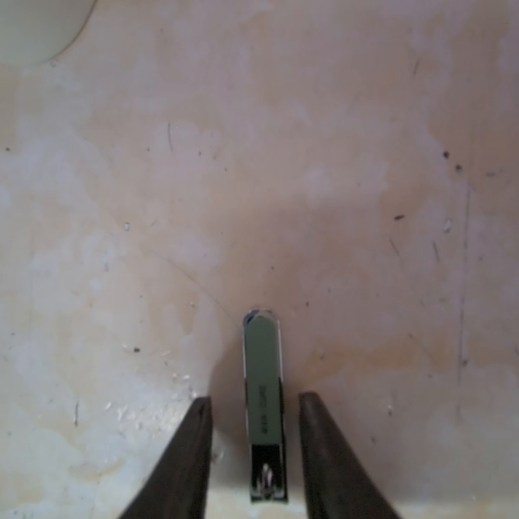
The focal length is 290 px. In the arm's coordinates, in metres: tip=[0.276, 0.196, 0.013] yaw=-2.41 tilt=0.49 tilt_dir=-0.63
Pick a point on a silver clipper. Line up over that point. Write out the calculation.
Silver clipper: at (263, 404)
Where the gripper would land: (253, 416)
Offset right in the image ≈ 0.003 m
Offset up in the image ≈ 0.004 m
Image right, in the arm's axes = (cos(yaw), sin(yaw)) = (cos(-2.41), sin(-2.41)) = (-0.744, -0.668)
Image up, in the arm's axes = (-sin(yaw), cos(yaw)) = (0.668, -0.744)
Move = offset right * image right + offset up * image up = 0.003 * (-0.744, -0.668) + 0.004 * (0.668, -0.744) = (0.000, -0.005) m
Target = tip + move = (0.276, 0.196) + (0.000, -0.005) = (0.276, 0.191) m
Distance to move = sqrt(0.000^2 + (-0.005)^2) = 0.005 m
Already lined up (within 0.02 m)? 0.005 < 0.02, so yes
